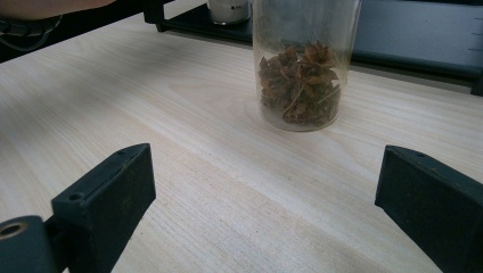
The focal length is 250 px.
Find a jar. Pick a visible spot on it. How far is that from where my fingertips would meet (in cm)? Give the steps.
Where the fingertips would meet: pixel (260, 155), depth ≈ 11.2 cm
Jar: pixel (304, 29), depth ≈ 14.0 cm
Ahead = object depth - fingertip depth = 14.0 - 11.2 = 2.8 cm
Right of the fingertips ≈ 2.7 cm
Down from the fingertips ≈ -7.0 cm
Distance = √(ahead² + right² + down²) = √(2.8² + 2.7² + (-7.0)²) = 8.0 cm
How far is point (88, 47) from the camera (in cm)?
36.3
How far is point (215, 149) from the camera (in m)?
0.18
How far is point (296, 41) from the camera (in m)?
0.14
